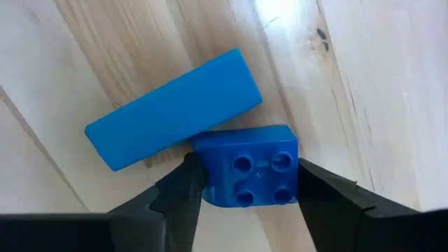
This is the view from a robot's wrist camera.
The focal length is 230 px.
breadth of the small blue four-stud block (m): 0.037
the long blue bar depth (m): 0.087
